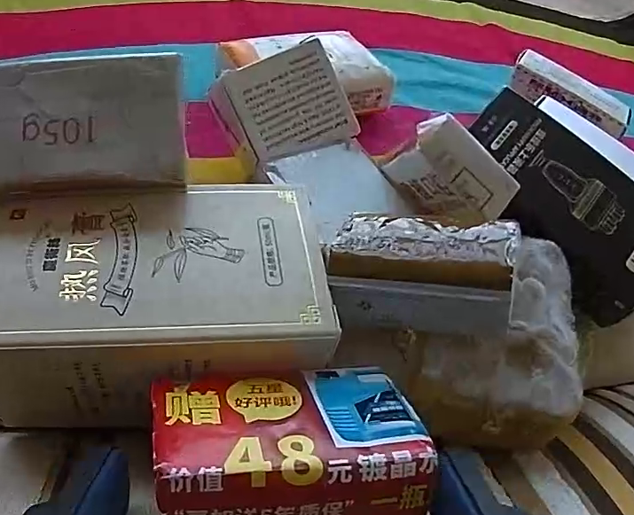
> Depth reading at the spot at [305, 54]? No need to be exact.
19 cm
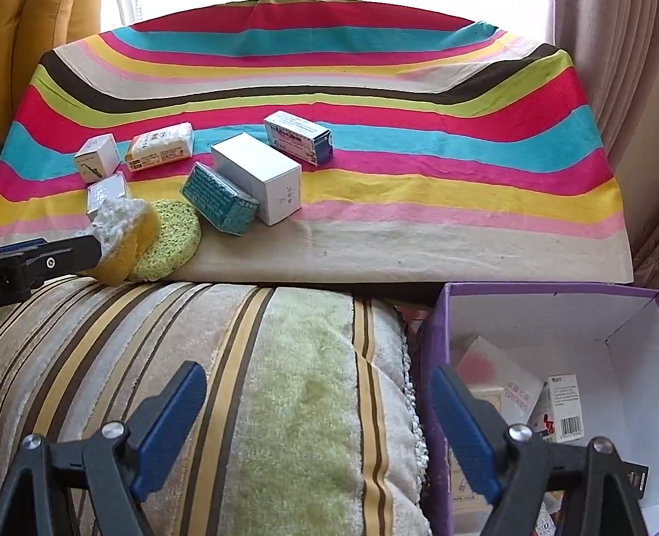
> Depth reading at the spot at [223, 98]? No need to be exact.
43 cm
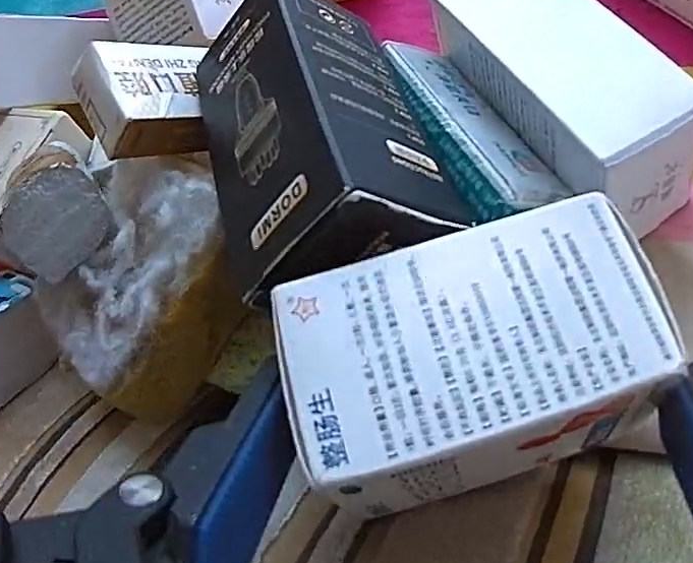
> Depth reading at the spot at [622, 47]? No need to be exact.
13 cm
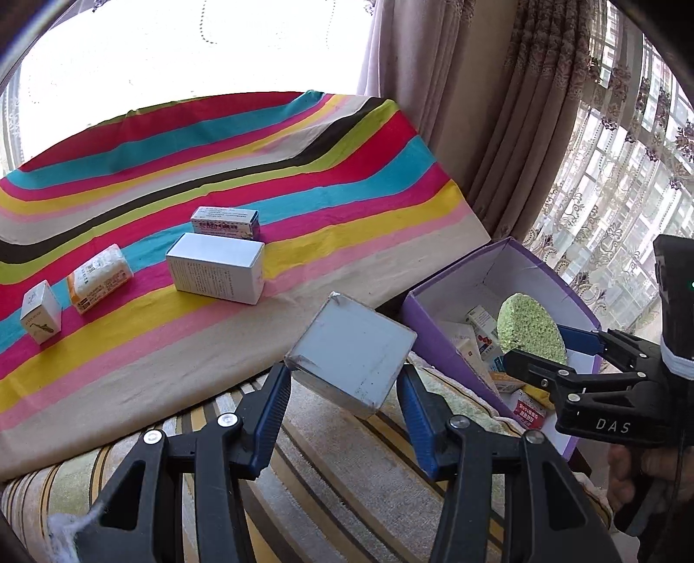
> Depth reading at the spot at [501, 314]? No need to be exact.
17 cm
